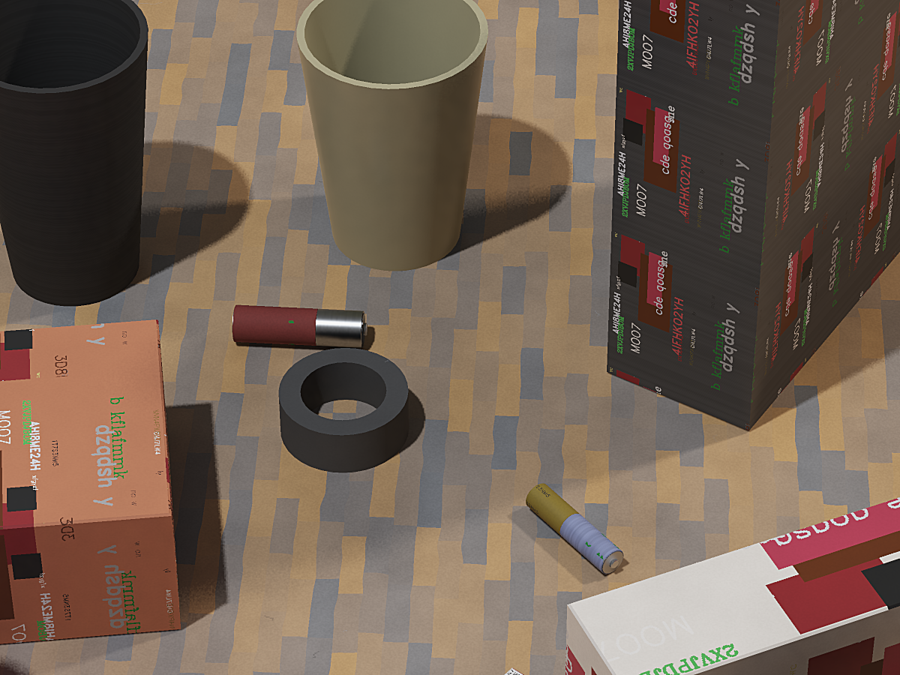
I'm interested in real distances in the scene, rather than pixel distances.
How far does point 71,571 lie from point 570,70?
0.379 meters

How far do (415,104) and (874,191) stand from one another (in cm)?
17.9

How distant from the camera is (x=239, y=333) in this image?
1305 mm

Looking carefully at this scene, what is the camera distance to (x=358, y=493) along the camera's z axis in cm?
125.1

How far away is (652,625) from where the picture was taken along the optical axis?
1.148 meters

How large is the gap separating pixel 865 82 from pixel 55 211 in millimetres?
309

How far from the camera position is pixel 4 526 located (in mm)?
1157

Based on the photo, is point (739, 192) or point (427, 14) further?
point (427, 14)

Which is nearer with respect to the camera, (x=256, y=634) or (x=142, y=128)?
(x=256, y=634)

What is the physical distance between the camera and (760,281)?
122.5 cm

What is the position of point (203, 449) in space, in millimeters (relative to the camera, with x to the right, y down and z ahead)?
(-92, 42, 1269)

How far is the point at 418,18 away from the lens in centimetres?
133.3

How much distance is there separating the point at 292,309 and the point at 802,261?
0.649 feet

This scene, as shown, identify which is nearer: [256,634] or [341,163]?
[256,634]

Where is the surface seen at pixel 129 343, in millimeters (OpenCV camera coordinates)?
(-116, 2, 1227)

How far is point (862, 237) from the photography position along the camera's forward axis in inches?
51.39

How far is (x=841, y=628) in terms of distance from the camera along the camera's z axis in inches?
45.25
